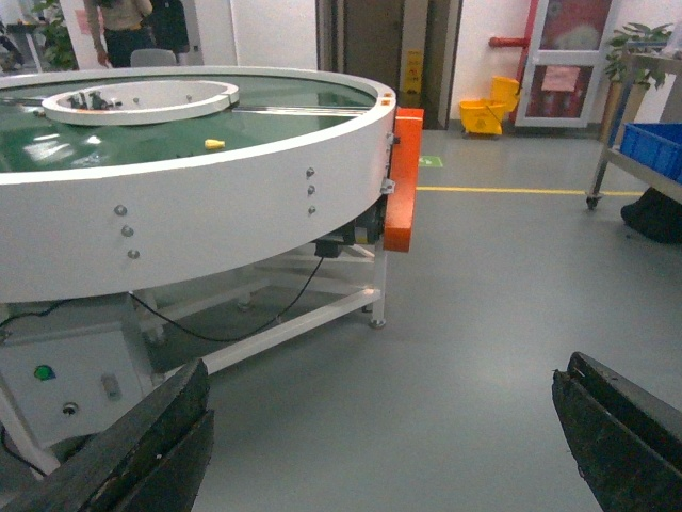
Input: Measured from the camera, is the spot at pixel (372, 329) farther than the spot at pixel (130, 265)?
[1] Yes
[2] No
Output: 1
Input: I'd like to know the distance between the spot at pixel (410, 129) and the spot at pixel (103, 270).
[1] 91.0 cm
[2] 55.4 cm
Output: 1
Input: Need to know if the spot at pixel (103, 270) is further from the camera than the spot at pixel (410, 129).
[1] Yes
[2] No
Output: 2
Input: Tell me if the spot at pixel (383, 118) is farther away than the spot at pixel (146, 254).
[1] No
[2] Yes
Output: 2
